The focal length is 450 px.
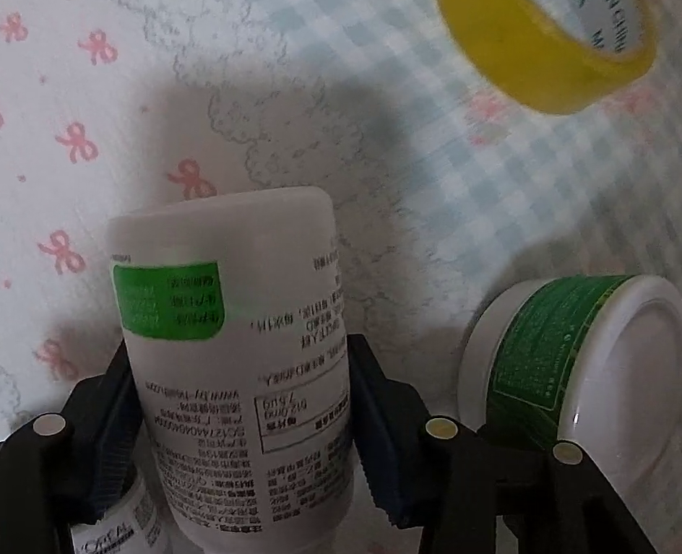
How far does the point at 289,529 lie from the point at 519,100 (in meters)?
0.16

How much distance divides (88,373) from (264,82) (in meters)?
0.10

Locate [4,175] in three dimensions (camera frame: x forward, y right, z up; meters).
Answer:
(0.105, -0.102, 0.030)

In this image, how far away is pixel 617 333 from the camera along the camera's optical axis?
0.323 ft

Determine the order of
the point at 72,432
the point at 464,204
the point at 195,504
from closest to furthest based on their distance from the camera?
the point at 72,432 → the point at 195,504 → the point at 464,204

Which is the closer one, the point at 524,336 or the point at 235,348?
the point at 235,348

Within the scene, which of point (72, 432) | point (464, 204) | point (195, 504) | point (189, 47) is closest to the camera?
point (72, 432)

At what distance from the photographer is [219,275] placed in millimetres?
76

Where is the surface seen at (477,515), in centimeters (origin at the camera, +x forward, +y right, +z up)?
(6.4, 2.4, -3.9)

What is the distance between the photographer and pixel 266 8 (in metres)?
0.13

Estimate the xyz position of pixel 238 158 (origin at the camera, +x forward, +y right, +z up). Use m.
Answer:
(0.125, -0.030, 0.035)

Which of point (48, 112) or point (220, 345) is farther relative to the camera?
point (48, 112)

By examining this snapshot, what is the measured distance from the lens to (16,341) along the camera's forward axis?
0.10 meters

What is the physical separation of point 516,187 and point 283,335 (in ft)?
0.36

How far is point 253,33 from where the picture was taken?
0.12 m

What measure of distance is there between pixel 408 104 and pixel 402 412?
0.325ft

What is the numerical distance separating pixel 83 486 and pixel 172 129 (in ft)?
0.33

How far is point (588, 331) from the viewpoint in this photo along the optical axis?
0.10 metres

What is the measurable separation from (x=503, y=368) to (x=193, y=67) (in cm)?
12.9

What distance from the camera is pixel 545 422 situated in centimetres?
10.3

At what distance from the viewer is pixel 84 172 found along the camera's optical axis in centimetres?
11.1

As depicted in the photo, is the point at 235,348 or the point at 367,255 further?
the point at 367,255

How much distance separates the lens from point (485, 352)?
13.3cm
